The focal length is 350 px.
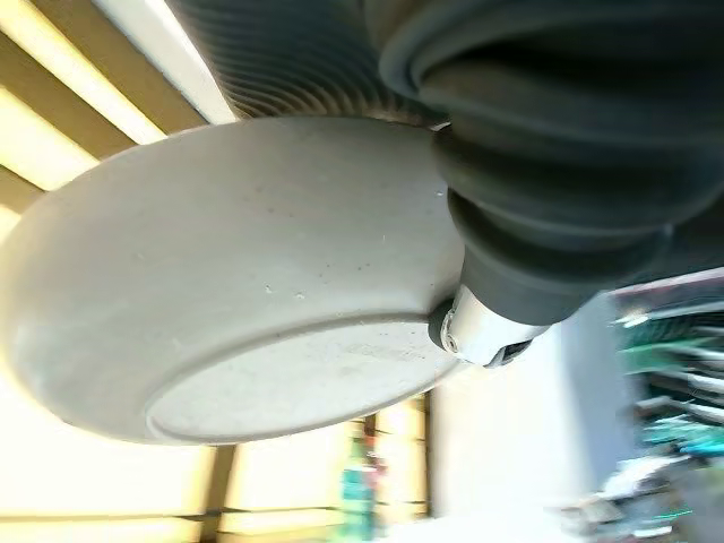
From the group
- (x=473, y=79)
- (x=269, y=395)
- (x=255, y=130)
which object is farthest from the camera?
(x=269, y=395)

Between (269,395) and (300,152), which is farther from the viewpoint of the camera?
(269,395)

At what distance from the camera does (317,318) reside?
13.1 centimetres

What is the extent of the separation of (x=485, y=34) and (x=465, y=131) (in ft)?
0.059

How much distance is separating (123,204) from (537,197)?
96 mm

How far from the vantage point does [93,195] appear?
0.294 ft

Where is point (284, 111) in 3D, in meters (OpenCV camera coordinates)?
(-0.029, -0.062, 0.121)

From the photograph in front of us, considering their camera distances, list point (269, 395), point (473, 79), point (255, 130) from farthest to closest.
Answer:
point (269, 395) → point (255, 130) → point (473, 79)

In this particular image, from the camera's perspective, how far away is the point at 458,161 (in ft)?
0.225

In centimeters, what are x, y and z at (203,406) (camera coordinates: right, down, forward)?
(-9.0, 6.2, 19.2)

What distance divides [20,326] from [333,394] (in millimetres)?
212

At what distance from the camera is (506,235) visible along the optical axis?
7.8 cm

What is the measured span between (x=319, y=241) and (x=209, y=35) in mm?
60

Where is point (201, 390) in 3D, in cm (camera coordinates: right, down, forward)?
(-7.2, 4.2, 15.2)

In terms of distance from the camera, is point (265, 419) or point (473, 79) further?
point (265, 419)

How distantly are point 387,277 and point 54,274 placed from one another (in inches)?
3.80

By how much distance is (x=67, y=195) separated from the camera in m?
0.090

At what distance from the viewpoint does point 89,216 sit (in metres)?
0.091

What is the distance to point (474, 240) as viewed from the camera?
84 mm

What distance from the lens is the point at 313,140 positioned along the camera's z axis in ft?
0.293

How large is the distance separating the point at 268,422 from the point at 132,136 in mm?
798

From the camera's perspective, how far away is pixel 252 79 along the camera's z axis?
0.352 ft

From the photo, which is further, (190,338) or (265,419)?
(265,419)
